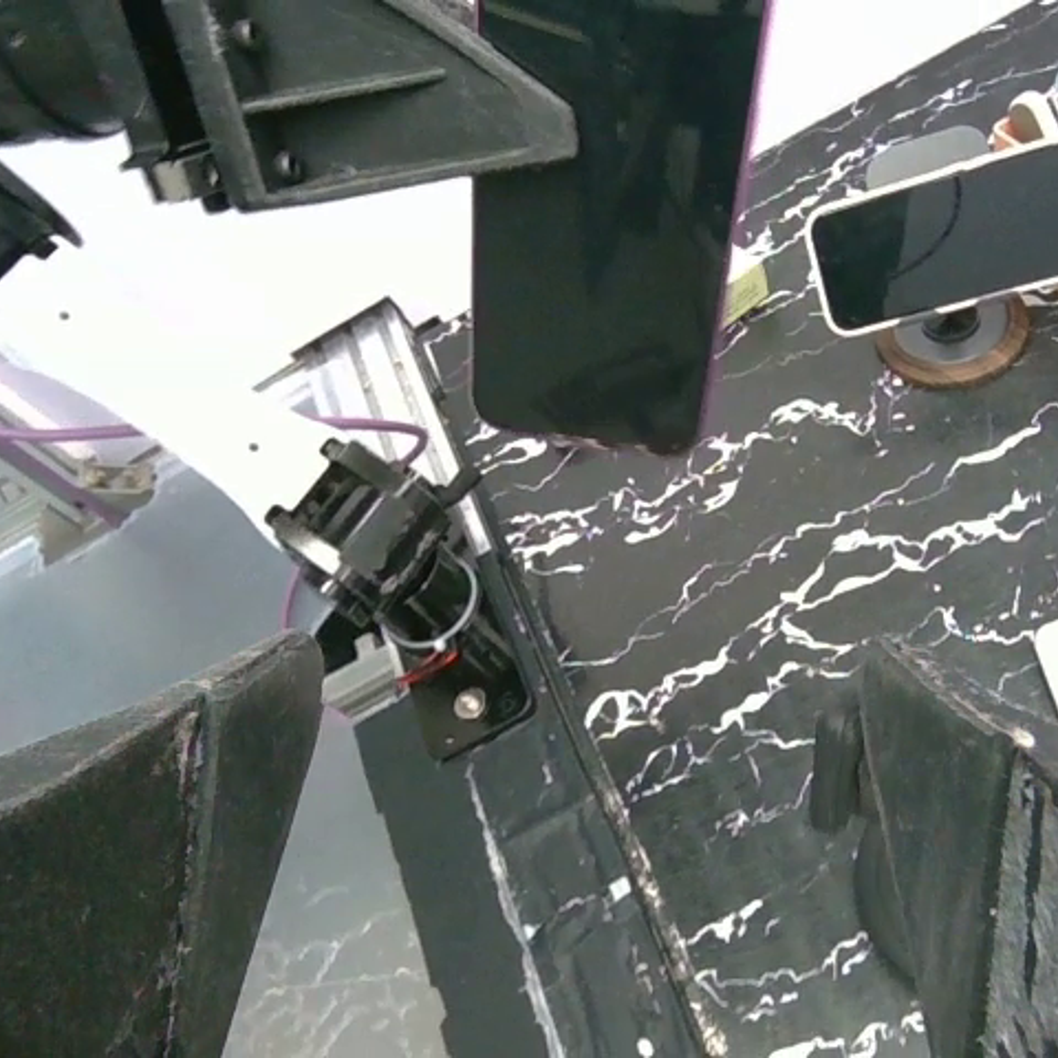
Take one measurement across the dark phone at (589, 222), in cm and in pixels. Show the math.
Actual span ≈ 6.8 cm
Edge pixels: (476, 219), (731, 226)
Span in pixels = √((731 − 476)² + (226 − 219)²) = 255 px
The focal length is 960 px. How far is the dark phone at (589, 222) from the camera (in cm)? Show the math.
Depth = focal length × actual span / span in pixels = 960 × 6.8 / 255 = 25.6 cm
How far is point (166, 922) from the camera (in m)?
0.099
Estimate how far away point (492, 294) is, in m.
0.262
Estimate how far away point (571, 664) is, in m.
0.571
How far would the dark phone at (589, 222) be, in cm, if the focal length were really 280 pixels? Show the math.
Depth = focal length × actual span / span in pixels = 280 × 6.8 / 255 = 7.5 cm
